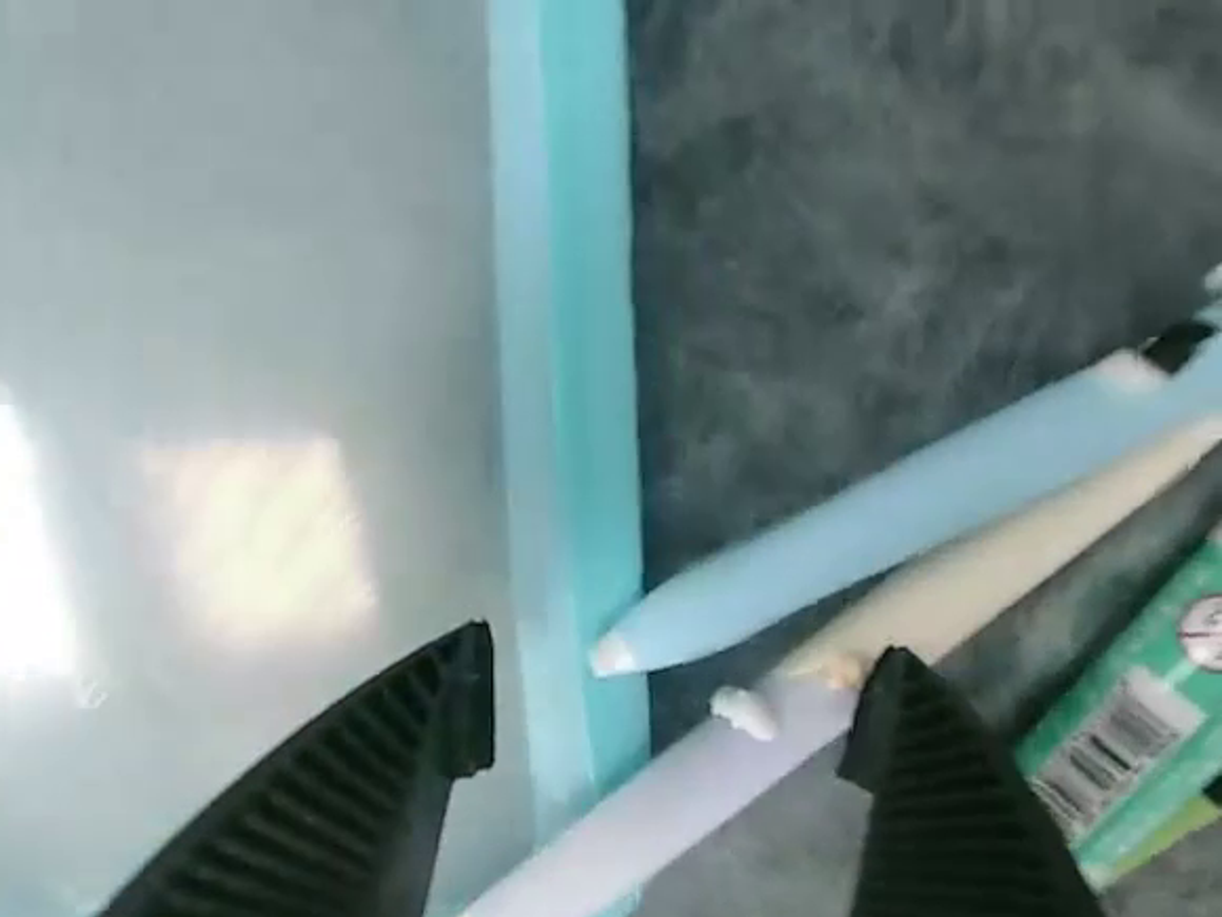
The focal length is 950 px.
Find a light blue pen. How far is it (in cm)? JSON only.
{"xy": [1069, 431], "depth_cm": 11.9}
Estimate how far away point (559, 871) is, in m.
0.138
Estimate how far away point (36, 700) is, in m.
0.153
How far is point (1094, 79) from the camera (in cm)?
11.6
